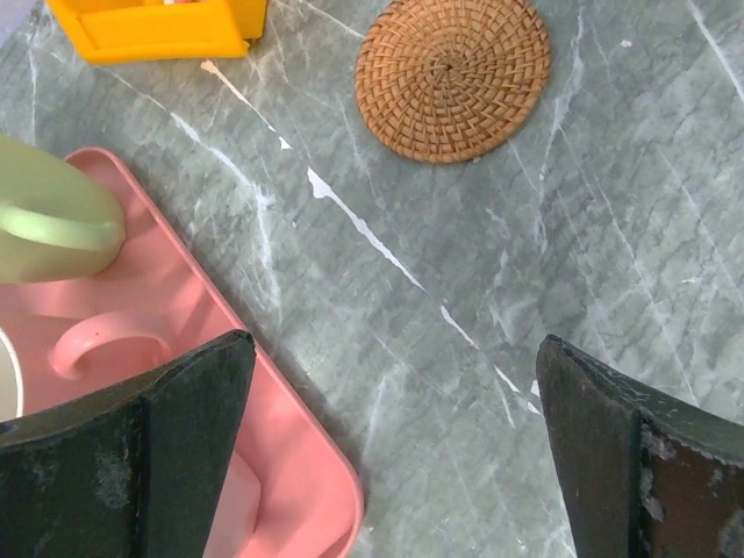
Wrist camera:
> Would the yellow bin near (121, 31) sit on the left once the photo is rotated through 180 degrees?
no
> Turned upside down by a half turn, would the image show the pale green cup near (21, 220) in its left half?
no
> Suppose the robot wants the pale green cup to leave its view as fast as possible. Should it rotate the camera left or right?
right
